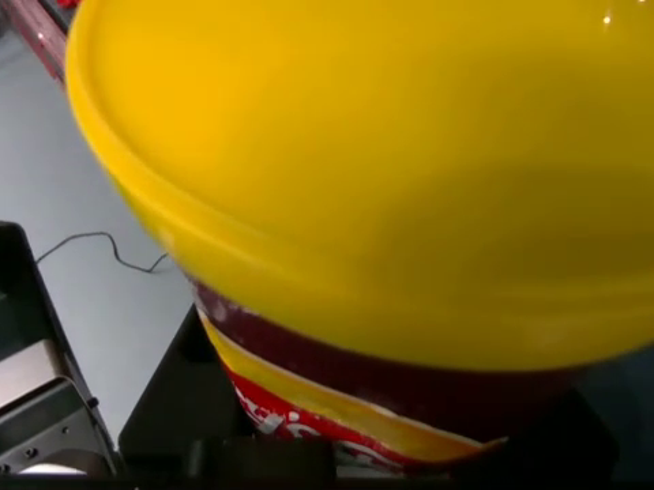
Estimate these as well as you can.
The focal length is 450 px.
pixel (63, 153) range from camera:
167 cm
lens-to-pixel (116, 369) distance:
122 cm
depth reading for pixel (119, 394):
118 cm
